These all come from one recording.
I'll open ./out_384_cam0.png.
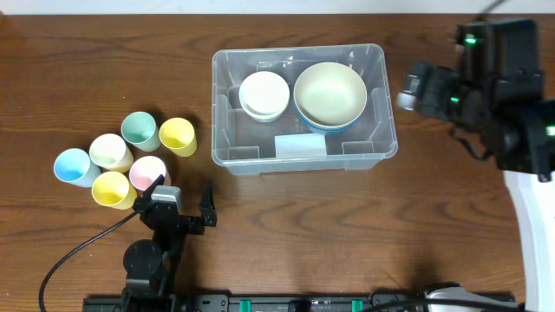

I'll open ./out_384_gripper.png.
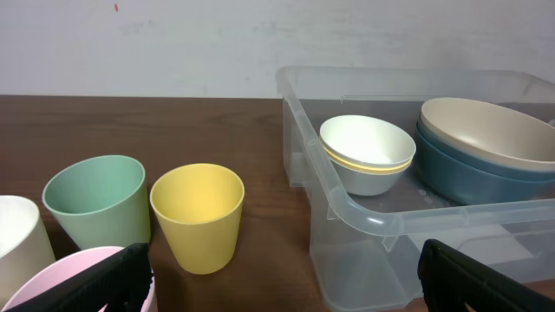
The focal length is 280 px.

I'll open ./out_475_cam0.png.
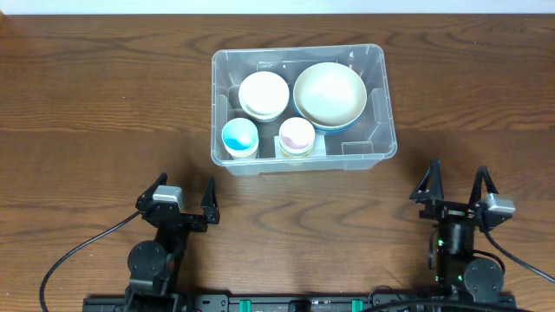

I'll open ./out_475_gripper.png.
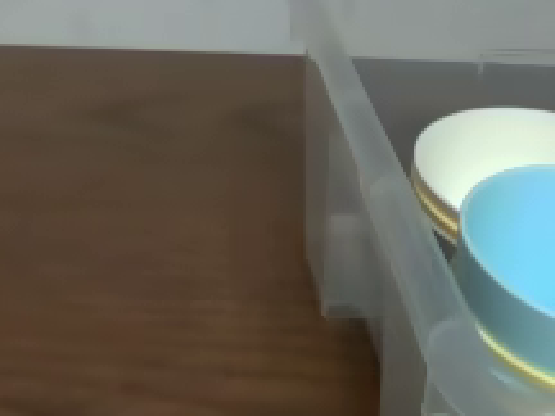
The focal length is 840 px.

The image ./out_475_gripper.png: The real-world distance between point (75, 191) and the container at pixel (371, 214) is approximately 27 centimetres.
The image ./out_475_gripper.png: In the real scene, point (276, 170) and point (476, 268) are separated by 29 centimetres, point to point.
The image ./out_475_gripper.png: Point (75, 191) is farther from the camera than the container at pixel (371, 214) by 24 centimetres.
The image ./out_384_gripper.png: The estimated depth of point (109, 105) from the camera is 54 centimetres.
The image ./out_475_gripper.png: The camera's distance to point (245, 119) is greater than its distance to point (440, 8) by 14 centimetres.
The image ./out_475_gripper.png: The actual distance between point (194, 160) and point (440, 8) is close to 17 centimetres.
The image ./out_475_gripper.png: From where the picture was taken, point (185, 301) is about 38 centimetres away.
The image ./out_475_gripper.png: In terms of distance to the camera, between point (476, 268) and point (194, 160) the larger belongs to point (194, 160).
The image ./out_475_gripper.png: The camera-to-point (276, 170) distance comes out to 48 centimetres.
